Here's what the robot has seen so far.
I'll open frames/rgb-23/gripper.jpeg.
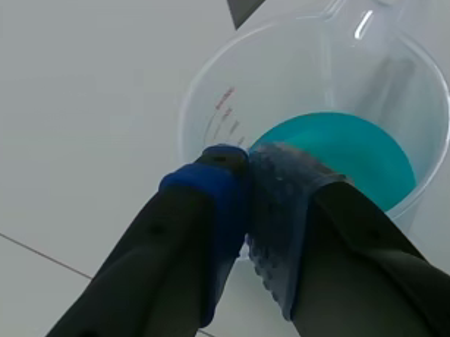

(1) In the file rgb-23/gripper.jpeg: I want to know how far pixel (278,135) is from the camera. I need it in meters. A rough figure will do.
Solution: 0.27 m
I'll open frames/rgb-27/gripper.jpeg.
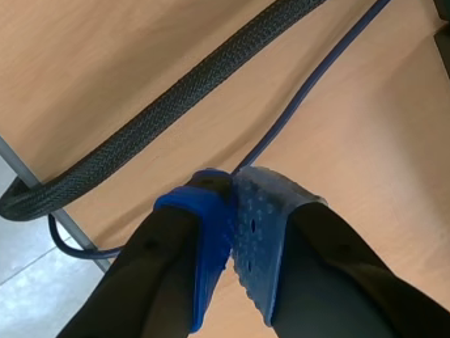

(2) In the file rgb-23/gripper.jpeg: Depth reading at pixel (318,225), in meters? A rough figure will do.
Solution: 0.10 m
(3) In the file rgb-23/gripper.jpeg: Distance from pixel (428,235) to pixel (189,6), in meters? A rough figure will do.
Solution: 0.20 m
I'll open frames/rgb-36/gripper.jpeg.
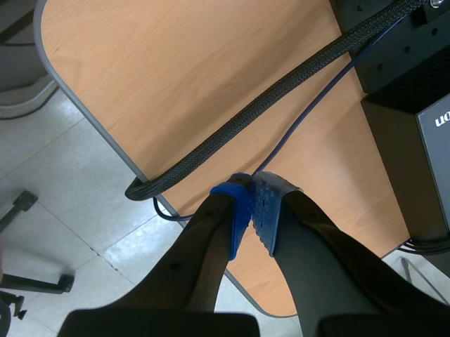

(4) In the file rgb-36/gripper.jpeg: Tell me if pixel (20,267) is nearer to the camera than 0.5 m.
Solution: no
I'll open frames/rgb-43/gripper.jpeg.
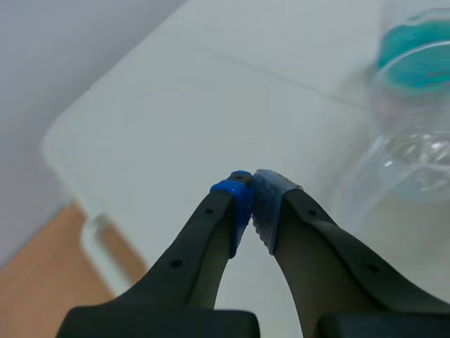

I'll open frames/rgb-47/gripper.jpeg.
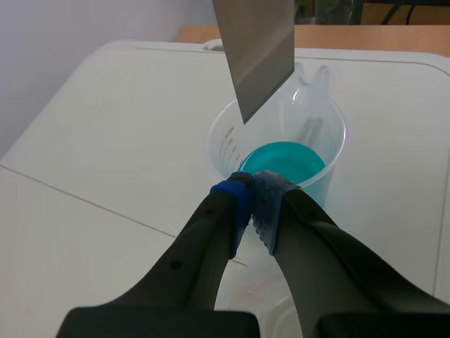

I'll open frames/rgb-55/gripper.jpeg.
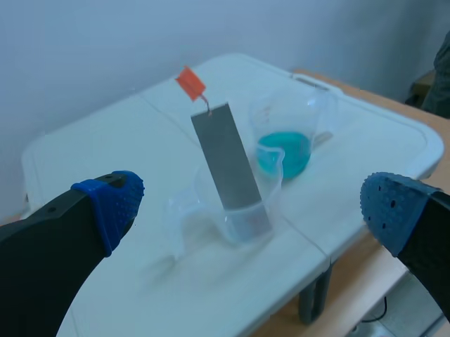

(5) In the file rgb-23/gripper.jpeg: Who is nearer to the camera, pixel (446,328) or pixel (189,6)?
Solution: pixel (446,328)
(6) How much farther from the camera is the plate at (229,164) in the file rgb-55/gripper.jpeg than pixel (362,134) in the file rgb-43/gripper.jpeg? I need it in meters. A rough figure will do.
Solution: 0.05 m
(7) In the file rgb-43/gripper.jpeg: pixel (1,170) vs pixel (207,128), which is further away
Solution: pixel (1,170)
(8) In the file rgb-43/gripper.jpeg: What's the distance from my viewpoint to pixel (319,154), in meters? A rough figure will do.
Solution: 0.27 m
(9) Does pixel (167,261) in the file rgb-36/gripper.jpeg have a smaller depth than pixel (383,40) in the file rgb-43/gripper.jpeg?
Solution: yes
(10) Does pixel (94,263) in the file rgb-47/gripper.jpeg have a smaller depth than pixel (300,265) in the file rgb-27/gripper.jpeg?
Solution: no
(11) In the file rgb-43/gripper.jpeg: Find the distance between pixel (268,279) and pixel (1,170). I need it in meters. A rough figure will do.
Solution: 0.57 m
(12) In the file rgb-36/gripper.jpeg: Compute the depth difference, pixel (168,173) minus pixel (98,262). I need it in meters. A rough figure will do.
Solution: -0.87 m
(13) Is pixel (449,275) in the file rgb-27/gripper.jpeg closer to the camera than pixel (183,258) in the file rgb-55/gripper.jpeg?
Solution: no
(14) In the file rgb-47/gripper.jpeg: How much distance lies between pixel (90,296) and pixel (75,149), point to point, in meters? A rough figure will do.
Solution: 0.21 m
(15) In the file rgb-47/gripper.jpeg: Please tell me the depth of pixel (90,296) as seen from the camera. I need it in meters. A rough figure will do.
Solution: 0.26 m
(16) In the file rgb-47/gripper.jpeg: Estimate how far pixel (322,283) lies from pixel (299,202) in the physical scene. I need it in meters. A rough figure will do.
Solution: 0.03 m
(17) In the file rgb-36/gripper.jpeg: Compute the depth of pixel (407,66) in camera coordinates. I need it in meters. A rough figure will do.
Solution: 0.28 m
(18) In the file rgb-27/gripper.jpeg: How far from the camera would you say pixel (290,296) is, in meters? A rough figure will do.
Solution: 0.10 m
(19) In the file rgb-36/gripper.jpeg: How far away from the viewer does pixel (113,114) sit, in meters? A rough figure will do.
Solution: 0.25 m
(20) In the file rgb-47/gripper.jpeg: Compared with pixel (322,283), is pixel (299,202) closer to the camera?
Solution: no
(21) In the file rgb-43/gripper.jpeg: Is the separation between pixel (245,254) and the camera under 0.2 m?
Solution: no
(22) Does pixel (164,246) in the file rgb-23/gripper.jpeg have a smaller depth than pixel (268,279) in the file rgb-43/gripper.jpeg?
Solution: yes
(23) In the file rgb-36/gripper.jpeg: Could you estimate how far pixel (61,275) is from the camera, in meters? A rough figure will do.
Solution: 1.13 m
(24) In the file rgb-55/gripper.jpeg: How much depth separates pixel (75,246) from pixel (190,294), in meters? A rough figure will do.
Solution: 0.21 m
